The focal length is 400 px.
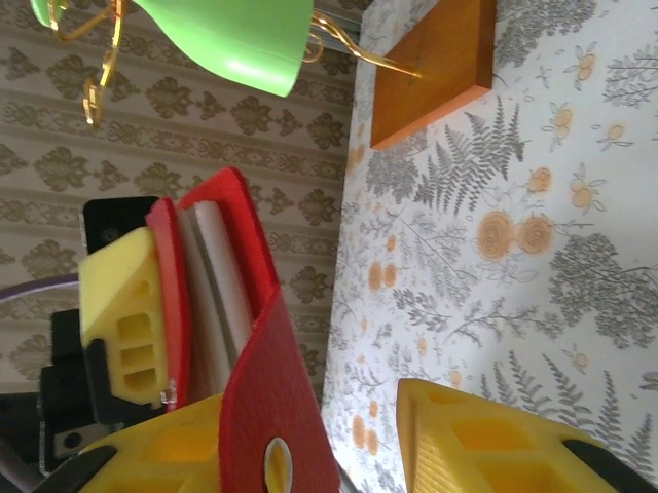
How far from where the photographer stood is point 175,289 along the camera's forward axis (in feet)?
0.325

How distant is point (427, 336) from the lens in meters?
0.402

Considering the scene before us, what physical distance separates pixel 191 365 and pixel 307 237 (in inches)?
24.97

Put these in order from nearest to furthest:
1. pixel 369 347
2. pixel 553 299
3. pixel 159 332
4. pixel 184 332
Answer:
pixel 184 332 < pixel 159 332 < pixel 553 299 < pixel 369 347

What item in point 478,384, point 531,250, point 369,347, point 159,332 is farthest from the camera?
point 369,347

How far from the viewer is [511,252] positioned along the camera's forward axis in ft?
1.014

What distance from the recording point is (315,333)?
0.734 metres

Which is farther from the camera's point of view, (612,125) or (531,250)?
(531,250)

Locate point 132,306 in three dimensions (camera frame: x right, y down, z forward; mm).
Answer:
(-65, 20, 129)

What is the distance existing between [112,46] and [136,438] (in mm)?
411

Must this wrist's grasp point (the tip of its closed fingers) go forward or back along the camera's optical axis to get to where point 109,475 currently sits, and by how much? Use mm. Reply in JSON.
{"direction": "back", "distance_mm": 36}

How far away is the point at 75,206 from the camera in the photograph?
23.76 inches

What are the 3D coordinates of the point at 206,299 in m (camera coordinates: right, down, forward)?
(-0.030, 0.013, 0.095)

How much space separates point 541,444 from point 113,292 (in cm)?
12.2

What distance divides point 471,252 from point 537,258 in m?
0.072

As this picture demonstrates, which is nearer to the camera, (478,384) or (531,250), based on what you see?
(531,250)

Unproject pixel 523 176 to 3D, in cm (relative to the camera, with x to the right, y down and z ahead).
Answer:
(14.7, -5.4, 30.6)

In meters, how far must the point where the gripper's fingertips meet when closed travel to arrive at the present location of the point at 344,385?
0.514

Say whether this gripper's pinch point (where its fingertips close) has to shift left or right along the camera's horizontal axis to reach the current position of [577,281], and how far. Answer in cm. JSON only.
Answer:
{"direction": "right", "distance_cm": 15.5}

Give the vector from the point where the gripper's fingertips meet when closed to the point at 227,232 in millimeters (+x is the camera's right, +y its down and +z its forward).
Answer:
(-26, -39, 3)

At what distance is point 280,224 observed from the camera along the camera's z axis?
71.3 cm

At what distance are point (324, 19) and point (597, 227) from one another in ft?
0.996

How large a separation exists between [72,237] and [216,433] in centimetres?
65.1

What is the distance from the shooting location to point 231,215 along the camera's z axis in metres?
0.095

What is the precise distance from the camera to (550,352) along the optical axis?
267mm

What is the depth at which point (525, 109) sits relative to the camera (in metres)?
0.310

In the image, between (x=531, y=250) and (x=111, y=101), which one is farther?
(x=111, y=101)
